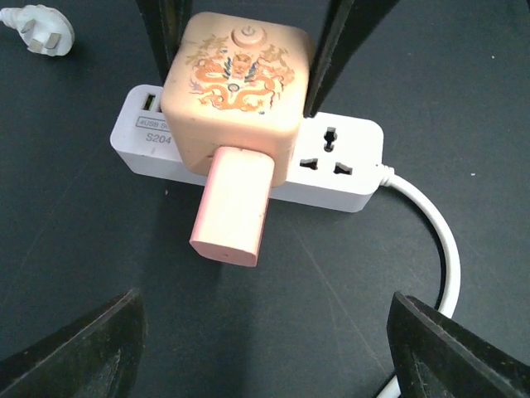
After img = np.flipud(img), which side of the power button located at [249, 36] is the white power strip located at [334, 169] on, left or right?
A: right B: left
A

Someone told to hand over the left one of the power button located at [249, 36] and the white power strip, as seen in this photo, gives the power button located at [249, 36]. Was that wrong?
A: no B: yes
A

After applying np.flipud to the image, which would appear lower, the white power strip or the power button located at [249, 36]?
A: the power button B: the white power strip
A

